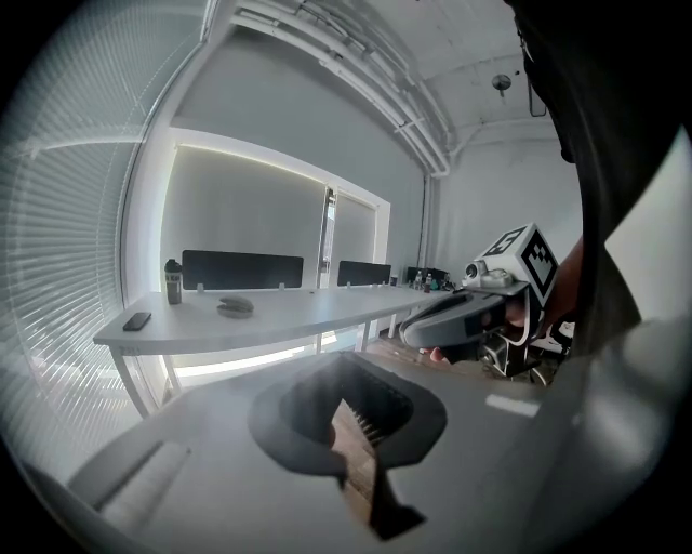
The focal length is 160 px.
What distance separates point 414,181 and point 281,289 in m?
2.920

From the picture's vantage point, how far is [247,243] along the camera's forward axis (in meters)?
1.143

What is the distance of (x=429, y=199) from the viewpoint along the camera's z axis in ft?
9.748

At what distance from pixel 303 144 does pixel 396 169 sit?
1593 mm

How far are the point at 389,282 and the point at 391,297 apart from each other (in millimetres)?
700

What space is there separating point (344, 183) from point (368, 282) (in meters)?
1.104

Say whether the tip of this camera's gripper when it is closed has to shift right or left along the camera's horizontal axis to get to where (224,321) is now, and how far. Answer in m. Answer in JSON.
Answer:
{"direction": "left", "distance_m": 0.479}

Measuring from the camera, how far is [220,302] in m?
0.728

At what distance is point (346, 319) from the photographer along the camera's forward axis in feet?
2.654

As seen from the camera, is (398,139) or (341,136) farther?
(398,139)

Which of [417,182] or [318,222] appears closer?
[318,222]

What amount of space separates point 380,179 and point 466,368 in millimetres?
2518

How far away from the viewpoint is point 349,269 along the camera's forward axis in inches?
61.87

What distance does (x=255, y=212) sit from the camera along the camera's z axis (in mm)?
1156

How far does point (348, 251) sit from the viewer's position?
1.905 metres

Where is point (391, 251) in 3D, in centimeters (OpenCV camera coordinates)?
(65.6, -32.1, 220.7)

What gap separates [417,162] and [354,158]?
1916 millimetres

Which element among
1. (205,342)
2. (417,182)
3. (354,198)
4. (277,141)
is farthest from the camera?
(417,182)

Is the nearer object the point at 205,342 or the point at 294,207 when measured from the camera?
the point at 205,342

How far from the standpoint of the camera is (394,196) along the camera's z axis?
217.6cm

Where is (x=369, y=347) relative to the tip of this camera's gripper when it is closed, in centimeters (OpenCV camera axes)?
(30.1, 86.8, 183.2)

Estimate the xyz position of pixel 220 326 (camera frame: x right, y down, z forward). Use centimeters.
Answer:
(-46.3, 19.2, 50.8)

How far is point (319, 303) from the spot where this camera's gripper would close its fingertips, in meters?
0.893

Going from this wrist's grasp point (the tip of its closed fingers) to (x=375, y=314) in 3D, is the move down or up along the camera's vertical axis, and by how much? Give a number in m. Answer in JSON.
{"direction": "down", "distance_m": 0.187}

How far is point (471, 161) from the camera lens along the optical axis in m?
2.549

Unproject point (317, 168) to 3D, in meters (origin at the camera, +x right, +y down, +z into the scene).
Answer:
(-0.245, -0.959, 1.310)

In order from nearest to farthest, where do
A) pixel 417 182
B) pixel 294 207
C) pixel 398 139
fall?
pixel 294 207, pixel 398 139, pixel 417 182
